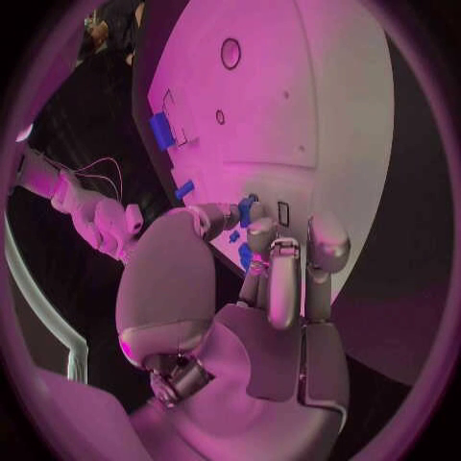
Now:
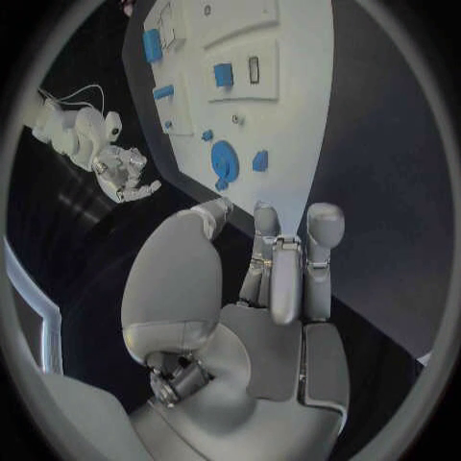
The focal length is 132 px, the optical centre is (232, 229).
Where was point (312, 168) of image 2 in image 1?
[336, 290]
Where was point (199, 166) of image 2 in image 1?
[226, 247]
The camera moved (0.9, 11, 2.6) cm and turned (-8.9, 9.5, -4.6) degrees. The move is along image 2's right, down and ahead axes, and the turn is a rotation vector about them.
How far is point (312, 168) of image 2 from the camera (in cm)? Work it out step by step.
Same point in image 1: (336, 290)
Lens distortion: too large to triangulate
Estimated depth ≈ 13.5 cm
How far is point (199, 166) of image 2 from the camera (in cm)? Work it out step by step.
Same point in image 1: (226, 247)
Lens distortion: too large to triangulate
Estimated depth ≈ 31.9 cm
